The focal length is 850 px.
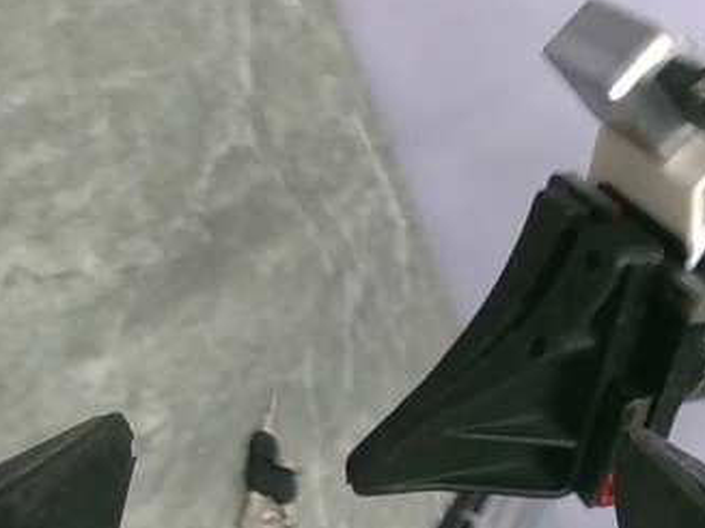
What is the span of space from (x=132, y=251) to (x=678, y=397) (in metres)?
0.296

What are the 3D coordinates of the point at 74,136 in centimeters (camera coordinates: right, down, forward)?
(-14.1, -6.4, 44.6)

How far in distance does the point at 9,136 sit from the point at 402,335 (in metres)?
0.341

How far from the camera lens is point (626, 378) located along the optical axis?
10.52 inches

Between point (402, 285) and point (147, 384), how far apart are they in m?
0.285

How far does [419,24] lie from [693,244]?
0.508 m

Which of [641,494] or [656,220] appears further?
[656,220]

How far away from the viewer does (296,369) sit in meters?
0.545

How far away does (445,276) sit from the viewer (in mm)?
748

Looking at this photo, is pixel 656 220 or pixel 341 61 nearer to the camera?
pixel 656 220

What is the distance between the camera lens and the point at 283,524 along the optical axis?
49.8cm

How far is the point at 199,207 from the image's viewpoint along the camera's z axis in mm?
508

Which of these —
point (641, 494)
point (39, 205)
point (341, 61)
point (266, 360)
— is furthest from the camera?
point (341, 61)

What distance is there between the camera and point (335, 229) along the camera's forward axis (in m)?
0.623

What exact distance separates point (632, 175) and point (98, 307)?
0.275 meters

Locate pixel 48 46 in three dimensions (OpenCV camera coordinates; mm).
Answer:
(-153, -109, 446)

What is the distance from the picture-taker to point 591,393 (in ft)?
0.892

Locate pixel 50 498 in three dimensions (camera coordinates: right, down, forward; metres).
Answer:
(-0.042, 0.033, 0.117)

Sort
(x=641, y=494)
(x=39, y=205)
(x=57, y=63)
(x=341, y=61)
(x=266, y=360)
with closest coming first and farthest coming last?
(x=641, y=494) < (x=39, y=205) < (x=57, y=63) < (x=266, y=360) < (x=341, y=61)

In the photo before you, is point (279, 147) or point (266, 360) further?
point (279, 147)

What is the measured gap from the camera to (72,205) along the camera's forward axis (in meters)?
0.433

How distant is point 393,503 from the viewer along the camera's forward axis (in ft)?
1.965

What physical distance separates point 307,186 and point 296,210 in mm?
25
